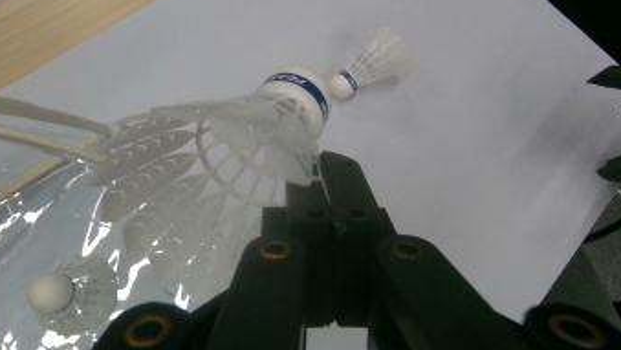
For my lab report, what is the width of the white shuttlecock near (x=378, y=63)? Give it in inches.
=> 1.5 in.
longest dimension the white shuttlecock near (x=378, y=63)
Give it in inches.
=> 3.1 in.
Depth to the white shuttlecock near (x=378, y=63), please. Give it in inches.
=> 15.7 in.
